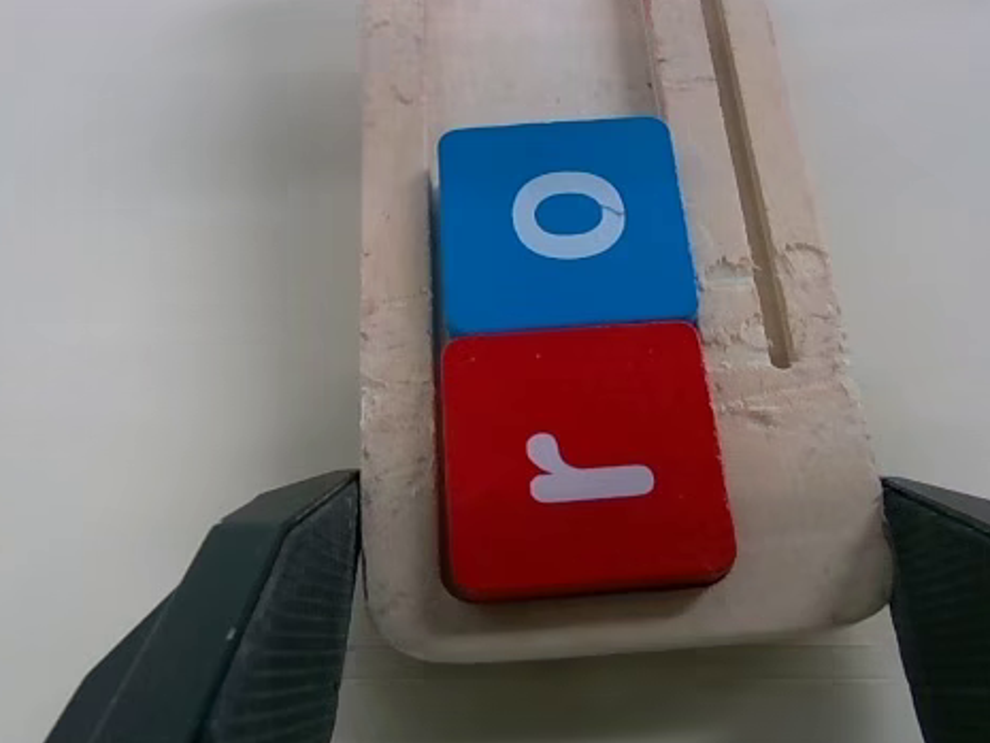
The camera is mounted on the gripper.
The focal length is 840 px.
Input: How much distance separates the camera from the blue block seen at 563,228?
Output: 10.7 centimetres.
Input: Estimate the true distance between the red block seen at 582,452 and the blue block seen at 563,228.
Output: 3.2 centimetres.
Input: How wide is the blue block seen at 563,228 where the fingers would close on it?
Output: 3.1 centimetres.
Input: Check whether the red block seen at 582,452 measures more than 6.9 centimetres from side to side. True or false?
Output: False.
